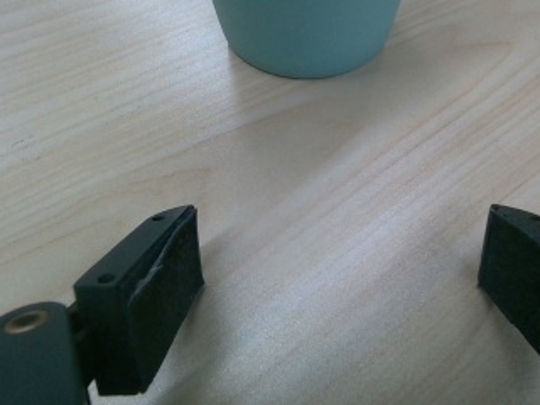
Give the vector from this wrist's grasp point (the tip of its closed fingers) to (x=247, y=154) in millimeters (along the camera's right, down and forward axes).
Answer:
(-28, -24, 13)

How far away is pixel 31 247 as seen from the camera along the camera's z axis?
0.115 meters

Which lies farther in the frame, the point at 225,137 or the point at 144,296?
the point at 225,137

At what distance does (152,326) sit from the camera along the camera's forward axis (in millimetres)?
70

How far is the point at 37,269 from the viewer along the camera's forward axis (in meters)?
0.111

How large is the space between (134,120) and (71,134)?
0.070 ft

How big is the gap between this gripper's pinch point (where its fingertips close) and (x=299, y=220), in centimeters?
1.2

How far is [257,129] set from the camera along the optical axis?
13.0 cm

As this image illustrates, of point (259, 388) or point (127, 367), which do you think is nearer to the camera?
point (127, 367)

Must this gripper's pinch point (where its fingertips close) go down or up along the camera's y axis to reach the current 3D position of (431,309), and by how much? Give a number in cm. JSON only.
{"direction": "down", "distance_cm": 2.2}

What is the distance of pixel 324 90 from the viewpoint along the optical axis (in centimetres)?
13.7

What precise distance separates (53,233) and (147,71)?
0.070 metres

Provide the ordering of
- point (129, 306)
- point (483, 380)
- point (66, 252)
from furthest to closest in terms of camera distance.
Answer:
point (66, 252)
point (483, 380)
point (129, 306)

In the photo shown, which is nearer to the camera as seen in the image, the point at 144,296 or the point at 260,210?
the point at 144,296

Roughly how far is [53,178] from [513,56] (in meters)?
0.178

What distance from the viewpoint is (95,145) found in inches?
5.17

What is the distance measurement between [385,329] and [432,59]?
0.108 m

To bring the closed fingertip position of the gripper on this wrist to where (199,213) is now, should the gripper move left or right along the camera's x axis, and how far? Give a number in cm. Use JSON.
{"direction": "left", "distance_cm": 4.2}

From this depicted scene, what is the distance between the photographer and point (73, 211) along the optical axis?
4.71 inches

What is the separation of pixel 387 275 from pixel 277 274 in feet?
0.103

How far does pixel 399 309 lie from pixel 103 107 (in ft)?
0.403

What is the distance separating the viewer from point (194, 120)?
5.27 inches

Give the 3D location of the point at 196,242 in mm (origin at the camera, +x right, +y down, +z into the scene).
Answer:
(-17, 9, 89)

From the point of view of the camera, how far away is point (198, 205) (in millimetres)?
117

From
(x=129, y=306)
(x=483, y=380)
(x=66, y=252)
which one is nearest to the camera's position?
(x=129, y=306)

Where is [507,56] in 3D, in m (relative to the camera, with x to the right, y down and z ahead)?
(0.096, -0.060, 0.139)

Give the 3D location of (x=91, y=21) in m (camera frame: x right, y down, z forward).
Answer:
(-0.076, -0.078, 0.164)
